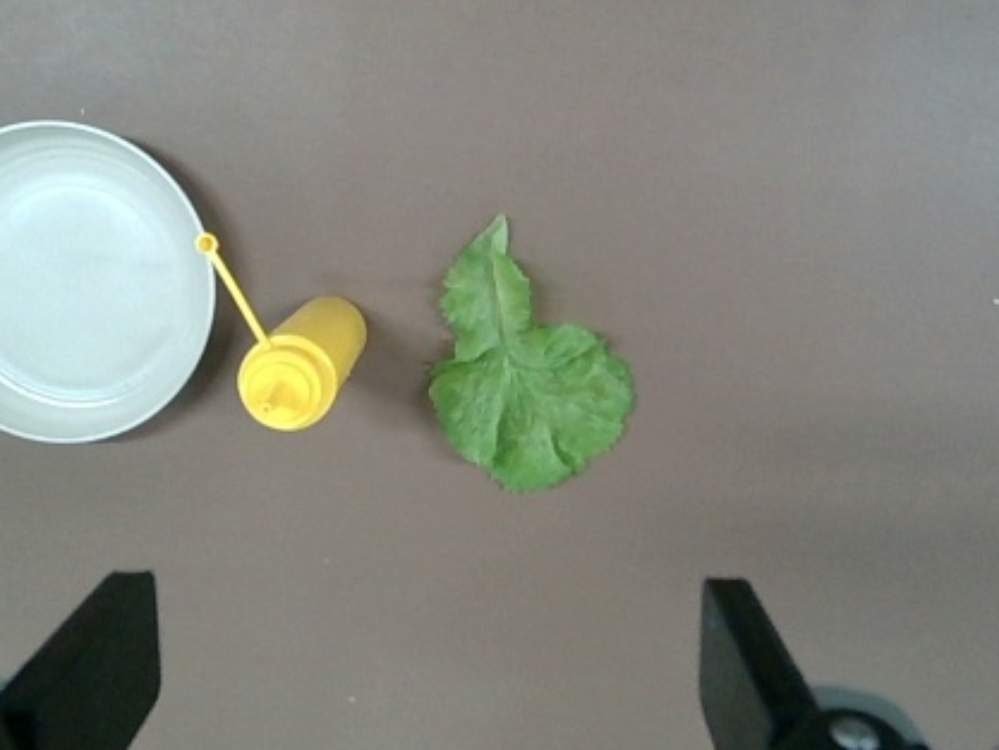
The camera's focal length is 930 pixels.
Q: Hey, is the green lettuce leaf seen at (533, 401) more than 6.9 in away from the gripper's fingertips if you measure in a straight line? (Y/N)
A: Y.
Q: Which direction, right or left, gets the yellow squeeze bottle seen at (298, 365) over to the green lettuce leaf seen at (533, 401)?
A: right
